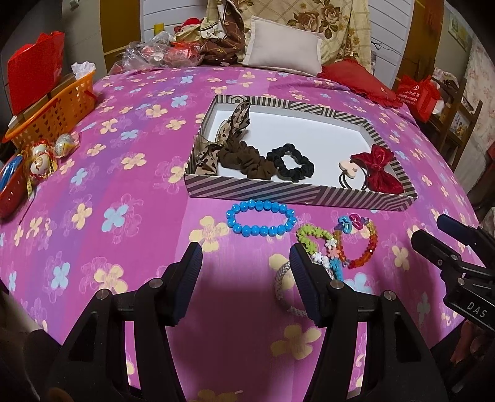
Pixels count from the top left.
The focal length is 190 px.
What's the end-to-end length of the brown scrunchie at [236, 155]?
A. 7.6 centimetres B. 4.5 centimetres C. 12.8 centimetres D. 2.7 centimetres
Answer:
A.
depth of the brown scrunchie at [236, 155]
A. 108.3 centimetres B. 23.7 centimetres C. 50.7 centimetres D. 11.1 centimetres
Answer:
B.
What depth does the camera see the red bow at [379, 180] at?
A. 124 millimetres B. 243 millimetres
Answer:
B.
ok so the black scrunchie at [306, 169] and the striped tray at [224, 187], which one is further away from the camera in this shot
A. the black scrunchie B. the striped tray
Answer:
A.
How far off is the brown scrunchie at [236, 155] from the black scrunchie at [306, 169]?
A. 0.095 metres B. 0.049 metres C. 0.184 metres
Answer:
A.
